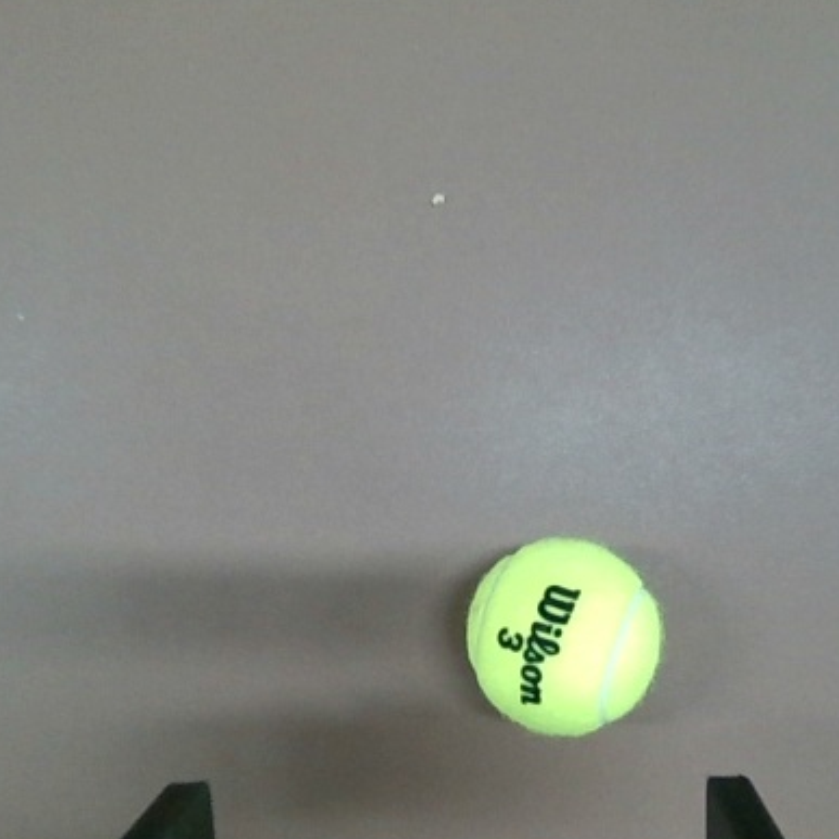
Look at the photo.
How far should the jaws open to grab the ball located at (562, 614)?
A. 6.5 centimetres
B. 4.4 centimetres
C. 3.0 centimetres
A
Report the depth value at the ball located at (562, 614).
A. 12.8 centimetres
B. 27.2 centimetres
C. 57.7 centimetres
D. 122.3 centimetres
B
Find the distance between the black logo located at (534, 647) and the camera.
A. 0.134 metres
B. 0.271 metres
B
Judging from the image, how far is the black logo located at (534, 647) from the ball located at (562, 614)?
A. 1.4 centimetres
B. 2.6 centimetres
A
